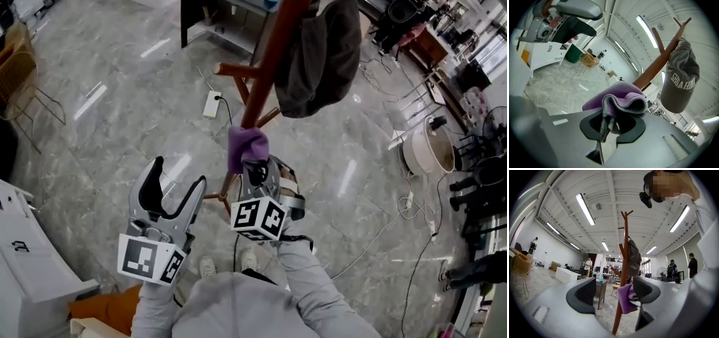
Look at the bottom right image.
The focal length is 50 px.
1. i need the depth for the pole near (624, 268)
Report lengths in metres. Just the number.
0.257
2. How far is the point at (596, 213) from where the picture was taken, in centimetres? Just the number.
146.8
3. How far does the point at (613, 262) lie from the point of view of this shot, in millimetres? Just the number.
4561
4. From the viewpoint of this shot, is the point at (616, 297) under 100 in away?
yes
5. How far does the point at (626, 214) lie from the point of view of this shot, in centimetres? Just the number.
46.7
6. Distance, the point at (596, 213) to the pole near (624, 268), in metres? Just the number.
2.096
